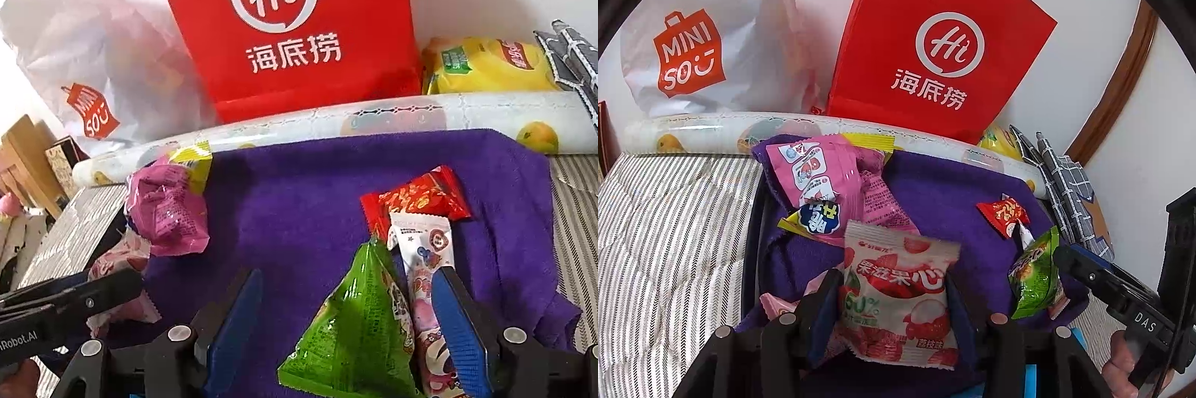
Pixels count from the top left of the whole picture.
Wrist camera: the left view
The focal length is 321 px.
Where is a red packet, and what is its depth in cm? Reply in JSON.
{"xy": [414, 197], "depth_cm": 19.5}
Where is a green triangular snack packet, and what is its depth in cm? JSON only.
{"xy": [357, 335], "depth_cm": 12.3}
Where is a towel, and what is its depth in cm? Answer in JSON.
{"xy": [289, 199], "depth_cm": 25.2}
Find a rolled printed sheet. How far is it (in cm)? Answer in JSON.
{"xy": [393, 121], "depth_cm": 24.2}
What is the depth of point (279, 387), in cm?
14.8
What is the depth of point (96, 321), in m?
0.153
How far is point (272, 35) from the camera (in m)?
0.261
